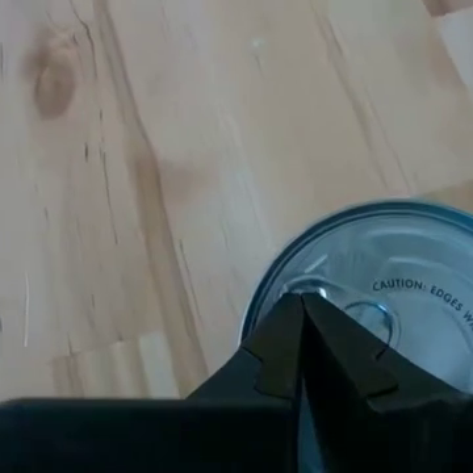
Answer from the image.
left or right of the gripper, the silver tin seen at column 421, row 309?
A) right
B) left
A
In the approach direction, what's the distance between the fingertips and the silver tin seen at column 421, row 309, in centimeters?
0.7 cm
